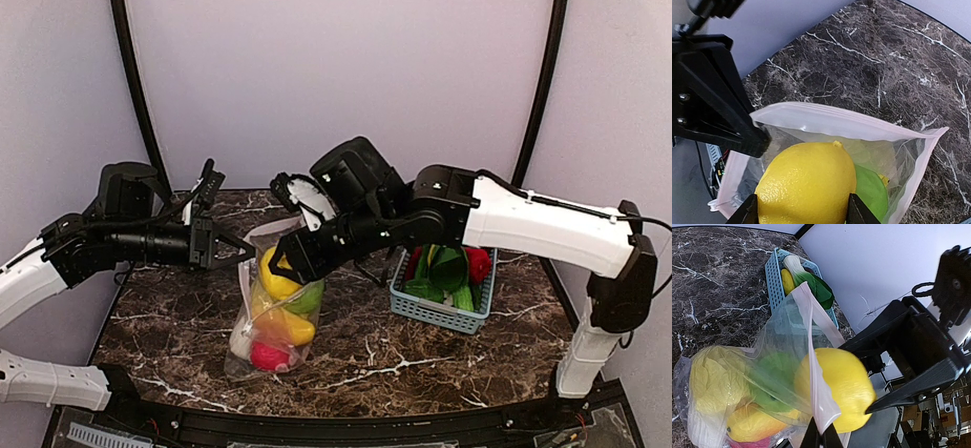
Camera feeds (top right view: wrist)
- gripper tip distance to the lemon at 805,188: 0.7 inches.
